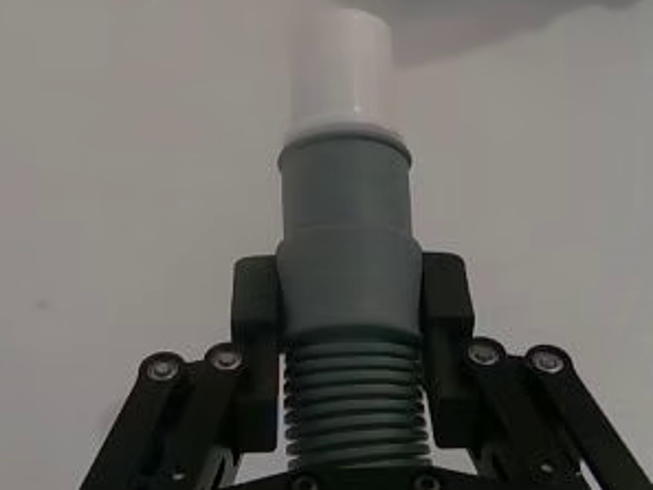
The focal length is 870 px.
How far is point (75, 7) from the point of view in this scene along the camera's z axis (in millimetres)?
342

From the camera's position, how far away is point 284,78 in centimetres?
31.2

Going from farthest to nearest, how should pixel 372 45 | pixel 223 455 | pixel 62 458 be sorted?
pixel 62 458 > pixel 372 45 > pixel 223 455

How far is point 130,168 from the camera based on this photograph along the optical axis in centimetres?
29.4

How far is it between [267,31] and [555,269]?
143mm

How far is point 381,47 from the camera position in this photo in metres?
0.179

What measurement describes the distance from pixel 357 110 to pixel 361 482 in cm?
7.9

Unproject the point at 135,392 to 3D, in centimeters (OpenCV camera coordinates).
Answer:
(-3.1, 2.4, 14.3)

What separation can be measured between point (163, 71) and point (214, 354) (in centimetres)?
19.2

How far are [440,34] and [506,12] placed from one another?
0.027 metres

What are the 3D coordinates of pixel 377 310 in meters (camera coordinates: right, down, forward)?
(0.009, 0.012, 0.155)

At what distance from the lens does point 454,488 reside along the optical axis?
0.370 ft

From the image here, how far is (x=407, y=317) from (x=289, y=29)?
0.196 meters

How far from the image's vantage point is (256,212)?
279 millimetres

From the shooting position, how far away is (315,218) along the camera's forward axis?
0.162 m

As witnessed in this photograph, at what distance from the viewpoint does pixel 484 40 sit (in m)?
0.314

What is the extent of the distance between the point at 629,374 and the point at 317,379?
0.396 ft

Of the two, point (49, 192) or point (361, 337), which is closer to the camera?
point (361, 337)

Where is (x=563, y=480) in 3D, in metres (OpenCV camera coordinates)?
(0.033, 0.032, 0.122)

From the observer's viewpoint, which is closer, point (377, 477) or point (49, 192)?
point (377, 477)

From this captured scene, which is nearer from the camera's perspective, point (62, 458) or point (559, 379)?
point (559, 379)

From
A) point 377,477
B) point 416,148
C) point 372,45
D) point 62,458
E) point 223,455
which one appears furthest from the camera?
point 416,148

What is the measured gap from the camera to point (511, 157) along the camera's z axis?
0.283 m
